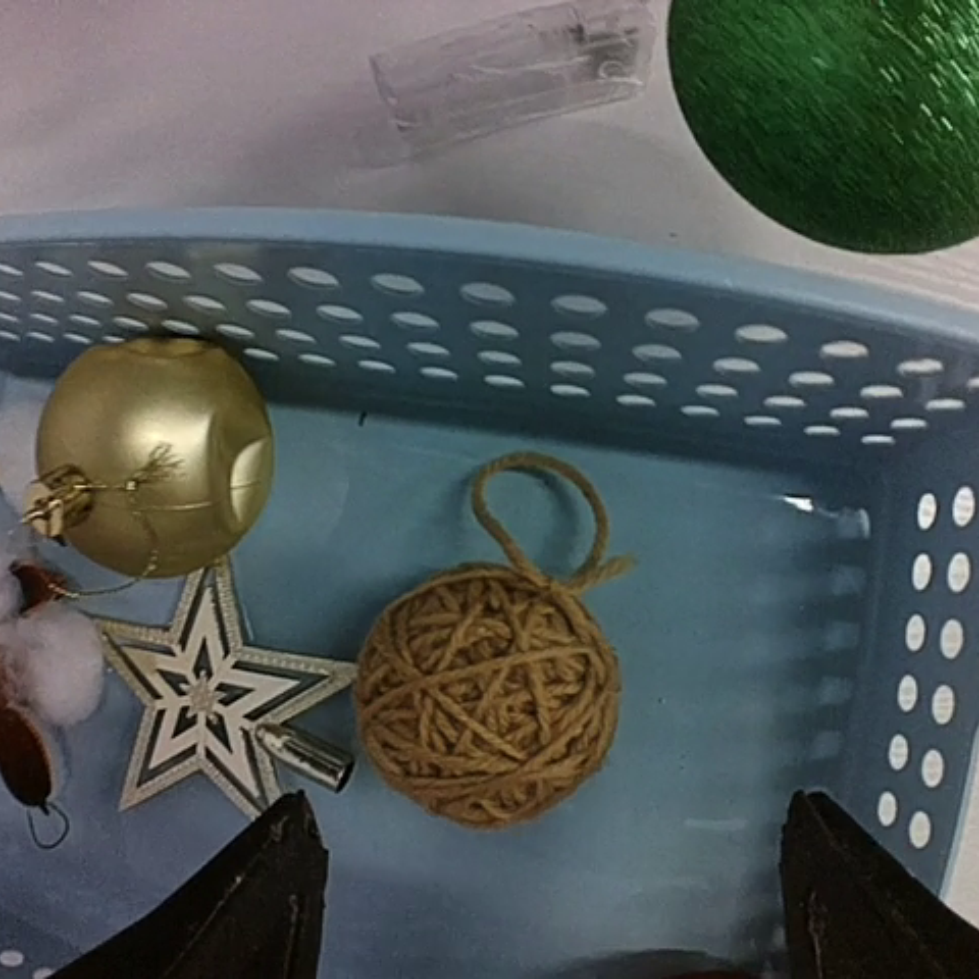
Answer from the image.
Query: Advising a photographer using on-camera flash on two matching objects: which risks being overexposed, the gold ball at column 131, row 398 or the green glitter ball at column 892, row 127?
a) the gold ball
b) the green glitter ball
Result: b
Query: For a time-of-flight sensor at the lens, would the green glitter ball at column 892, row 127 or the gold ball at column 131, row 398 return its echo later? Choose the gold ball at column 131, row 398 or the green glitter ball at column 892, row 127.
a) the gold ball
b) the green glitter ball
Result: a
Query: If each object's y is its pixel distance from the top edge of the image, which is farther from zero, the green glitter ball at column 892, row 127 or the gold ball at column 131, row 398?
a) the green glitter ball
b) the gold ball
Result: b
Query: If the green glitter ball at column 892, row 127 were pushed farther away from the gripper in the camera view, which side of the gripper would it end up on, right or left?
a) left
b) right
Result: b
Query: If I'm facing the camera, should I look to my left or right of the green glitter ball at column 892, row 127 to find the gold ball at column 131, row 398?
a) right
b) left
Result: a
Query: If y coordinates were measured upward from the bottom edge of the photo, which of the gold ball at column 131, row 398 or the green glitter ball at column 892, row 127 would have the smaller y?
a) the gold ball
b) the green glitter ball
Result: a
